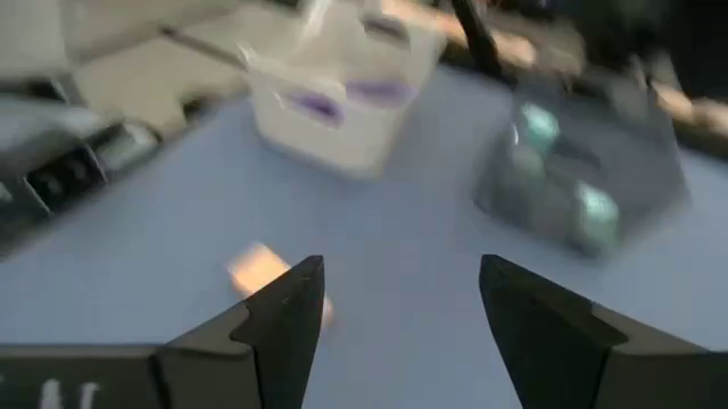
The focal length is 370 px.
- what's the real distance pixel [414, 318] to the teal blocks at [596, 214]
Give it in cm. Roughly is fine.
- 17 cm
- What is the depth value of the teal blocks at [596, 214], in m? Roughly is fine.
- 0.28 m
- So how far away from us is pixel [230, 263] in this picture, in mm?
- 246 mm
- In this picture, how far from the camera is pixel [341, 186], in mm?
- 313 mm
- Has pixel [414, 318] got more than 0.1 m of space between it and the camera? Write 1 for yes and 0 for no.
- 1
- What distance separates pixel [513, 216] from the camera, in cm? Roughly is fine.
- 31 cm
